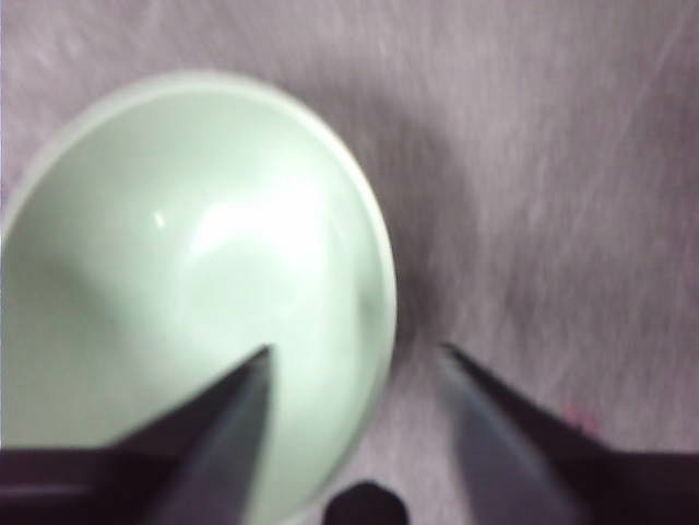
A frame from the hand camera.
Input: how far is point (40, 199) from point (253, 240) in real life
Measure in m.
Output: 0.07 m or so.
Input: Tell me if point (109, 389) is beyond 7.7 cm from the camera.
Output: Yes.
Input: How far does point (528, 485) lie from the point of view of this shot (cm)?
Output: Close to 8 cm.
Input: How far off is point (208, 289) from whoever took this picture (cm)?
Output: Maybe 20 cm.
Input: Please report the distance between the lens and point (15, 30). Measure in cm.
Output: About 26 cm from the camera.
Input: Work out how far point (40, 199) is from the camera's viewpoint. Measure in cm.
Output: 16 cm, roughly.
